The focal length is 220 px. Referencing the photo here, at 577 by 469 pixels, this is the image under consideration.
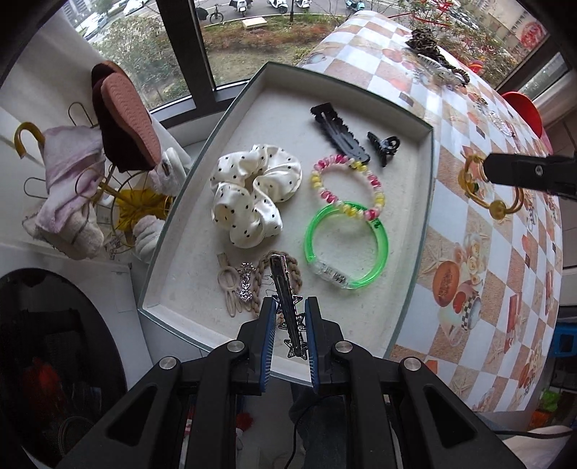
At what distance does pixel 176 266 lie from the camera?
0.622ft

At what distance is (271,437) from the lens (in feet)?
1.98

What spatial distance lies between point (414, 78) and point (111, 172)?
1.941 ft

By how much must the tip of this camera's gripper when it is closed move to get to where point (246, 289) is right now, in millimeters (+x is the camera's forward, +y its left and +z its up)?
(55, 38, -2)

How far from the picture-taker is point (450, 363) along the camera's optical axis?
0.19 metres

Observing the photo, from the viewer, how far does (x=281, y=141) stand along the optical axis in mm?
211

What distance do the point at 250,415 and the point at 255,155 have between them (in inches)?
31.69

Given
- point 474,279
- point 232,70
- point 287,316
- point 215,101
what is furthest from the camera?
point 232,70

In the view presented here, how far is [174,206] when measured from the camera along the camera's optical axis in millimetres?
166

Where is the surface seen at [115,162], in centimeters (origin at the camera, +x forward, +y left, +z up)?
(31.3, 34.5, 16.4)

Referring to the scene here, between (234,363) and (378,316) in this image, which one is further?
(378,316)

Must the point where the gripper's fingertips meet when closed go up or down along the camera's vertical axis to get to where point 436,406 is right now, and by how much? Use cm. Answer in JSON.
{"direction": "down", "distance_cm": 1.8}

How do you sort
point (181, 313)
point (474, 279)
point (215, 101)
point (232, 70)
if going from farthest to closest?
1. point (232, 70)
2. point (215, 101)
3. point (474, 279)
4. point (181, 313)

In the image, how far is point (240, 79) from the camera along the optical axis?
67.3 cm

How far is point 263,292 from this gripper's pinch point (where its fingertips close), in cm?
6.3

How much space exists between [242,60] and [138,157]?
4.284ft

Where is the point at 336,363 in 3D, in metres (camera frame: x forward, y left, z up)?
(0.074, -0.017, -0.044)

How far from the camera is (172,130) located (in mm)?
699

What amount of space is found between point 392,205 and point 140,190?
815 millimetres

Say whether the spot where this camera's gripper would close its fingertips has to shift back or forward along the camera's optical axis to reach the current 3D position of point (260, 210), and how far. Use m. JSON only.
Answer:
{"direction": "forward", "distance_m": 0.036}

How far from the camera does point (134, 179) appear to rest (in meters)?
0.65

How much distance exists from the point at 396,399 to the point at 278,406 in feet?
2.53

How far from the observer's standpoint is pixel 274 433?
0.61 metres

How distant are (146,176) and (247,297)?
735mm

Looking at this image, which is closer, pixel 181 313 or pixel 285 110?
pixel 181 313

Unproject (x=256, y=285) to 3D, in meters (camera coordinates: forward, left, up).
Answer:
(0.185, 0.029, -0.034)

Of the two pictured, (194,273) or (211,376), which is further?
(194,273)
